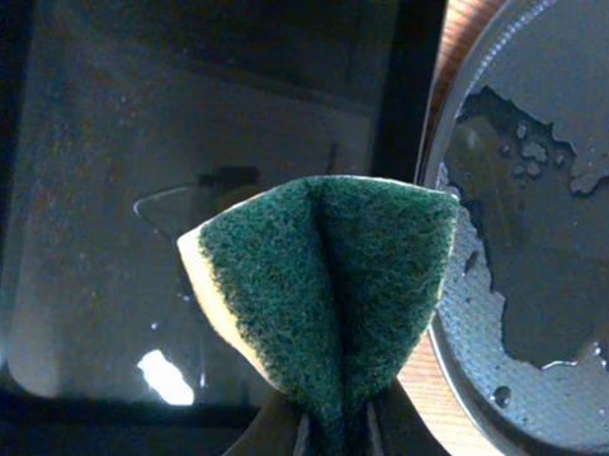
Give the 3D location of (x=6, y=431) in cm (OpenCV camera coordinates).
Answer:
(-13.8, 9.5, 20.1)

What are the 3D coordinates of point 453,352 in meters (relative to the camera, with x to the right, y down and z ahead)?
(0.091, 0.076, 0.244)

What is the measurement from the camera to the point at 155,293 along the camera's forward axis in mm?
213

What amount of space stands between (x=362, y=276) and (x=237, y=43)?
6.68 inches

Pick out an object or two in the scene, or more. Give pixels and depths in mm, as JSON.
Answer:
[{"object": "round tray", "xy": [588, 342], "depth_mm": 266}, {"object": "rectangular black tray", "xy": [79, 190], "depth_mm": 202}]

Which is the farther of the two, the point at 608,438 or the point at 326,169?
the point at 608,438

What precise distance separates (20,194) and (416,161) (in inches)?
7.29

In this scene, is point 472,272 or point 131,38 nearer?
point 131,38

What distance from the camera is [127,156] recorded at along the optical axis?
205 mm

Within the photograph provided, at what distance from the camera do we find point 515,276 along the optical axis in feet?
0.821

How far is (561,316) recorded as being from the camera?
0.853 ft

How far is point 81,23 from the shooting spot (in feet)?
0.643

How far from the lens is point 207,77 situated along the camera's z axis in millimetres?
208

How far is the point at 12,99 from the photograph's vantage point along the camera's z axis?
19.1 cm

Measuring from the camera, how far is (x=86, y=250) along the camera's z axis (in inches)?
8.09

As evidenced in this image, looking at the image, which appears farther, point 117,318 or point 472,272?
point 472,272

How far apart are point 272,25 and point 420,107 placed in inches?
3.40

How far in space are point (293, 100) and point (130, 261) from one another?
116 mm
